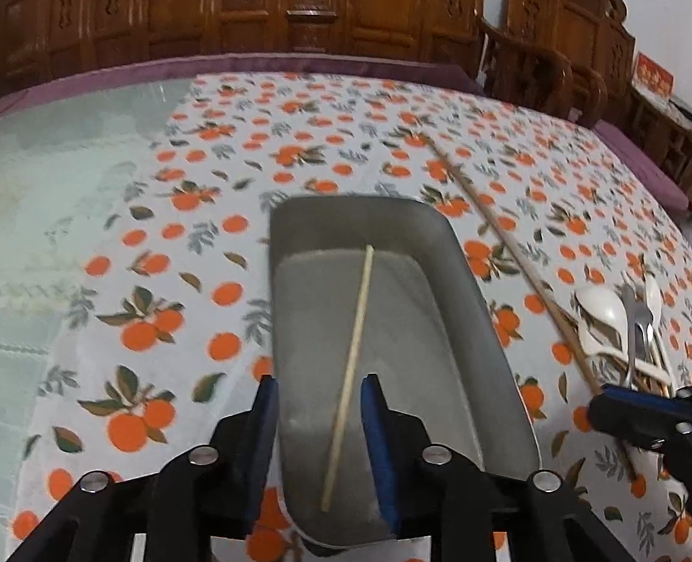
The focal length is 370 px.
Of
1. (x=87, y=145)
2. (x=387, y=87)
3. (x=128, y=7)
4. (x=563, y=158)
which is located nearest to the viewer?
(x=87, y=145)

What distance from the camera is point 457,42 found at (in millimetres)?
1059

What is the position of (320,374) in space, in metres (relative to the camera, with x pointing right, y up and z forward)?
(-0.015, -0.056, 0.217)

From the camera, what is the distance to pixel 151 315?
228mm

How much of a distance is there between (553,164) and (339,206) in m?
0.414

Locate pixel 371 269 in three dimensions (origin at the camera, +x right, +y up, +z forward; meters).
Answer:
(0.019, 0.008, 0.277)

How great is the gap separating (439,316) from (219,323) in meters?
0.154

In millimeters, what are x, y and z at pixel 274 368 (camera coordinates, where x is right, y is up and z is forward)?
(-41, -51, 206)

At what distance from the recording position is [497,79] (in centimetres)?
93.6

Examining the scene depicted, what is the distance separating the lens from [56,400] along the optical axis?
17.3cm

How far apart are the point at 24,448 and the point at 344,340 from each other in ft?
0.749

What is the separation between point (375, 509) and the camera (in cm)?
16.9

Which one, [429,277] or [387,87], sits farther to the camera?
[387,87]

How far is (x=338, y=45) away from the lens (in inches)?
41.22

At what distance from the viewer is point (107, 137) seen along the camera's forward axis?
39.1cm

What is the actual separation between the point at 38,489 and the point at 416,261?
0.315 metres

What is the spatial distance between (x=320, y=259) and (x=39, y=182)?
0.374 m

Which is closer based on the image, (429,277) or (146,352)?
(146,352)

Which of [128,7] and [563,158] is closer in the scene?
[563,158]

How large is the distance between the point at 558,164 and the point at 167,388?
1.914 feet

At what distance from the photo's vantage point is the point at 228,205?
31.1 centimetres

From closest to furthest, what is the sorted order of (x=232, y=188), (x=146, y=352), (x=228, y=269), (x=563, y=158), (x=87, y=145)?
(x=146, y=352) → (x=228, y=269) → (x=232, y=188) → (x=87, y=145) → (x=563, y=158)

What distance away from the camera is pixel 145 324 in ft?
0.731
